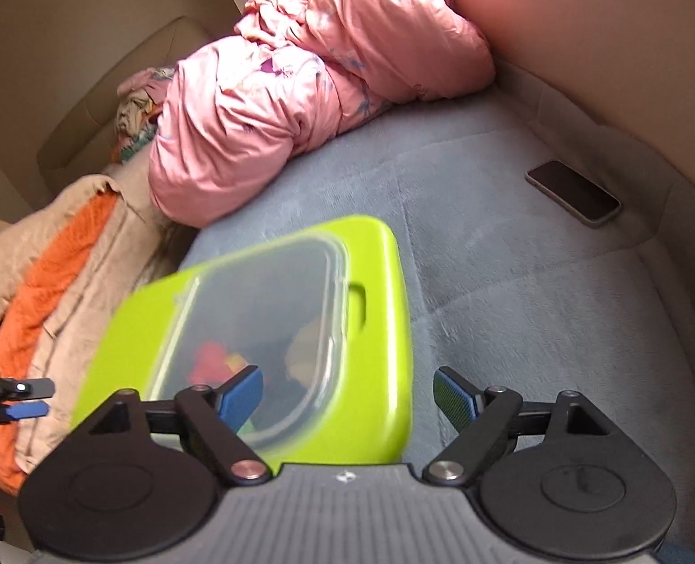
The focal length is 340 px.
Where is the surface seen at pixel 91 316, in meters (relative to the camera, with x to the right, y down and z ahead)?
(-0.650, 0.078, 0.674)

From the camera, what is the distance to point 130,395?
79 millimetres

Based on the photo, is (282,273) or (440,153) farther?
(440,153)

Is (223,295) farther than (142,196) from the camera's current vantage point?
No

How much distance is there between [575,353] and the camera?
0.827 ft

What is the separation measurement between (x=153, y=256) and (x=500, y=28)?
3.745ft

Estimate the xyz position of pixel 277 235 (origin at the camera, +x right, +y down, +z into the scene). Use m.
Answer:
(-0.126, -0.083, 0.593)

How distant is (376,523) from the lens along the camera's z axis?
0.04 meters

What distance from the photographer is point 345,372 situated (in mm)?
192

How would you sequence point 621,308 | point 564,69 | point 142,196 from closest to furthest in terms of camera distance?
point 621,308 → point 564,69 → point 142,196

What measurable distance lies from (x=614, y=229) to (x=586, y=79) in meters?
0.25

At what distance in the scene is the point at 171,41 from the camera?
131.3 cm

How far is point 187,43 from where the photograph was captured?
1.34m

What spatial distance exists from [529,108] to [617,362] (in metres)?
0.52

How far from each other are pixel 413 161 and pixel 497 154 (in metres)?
0.15

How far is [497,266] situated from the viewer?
1.159 ft

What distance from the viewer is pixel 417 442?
0.28 m

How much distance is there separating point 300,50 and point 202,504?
0.79 meters

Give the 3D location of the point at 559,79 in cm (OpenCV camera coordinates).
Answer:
(36.3, -35.6, 41.8)

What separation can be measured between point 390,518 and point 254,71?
0.73 metres

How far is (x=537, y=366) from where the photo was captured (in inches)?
10.32

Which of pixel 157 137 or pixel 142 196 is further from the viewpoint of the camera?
pixel 142 196

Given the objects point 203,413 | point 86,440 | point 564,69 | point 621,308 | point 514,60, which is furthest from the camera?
point 514,60
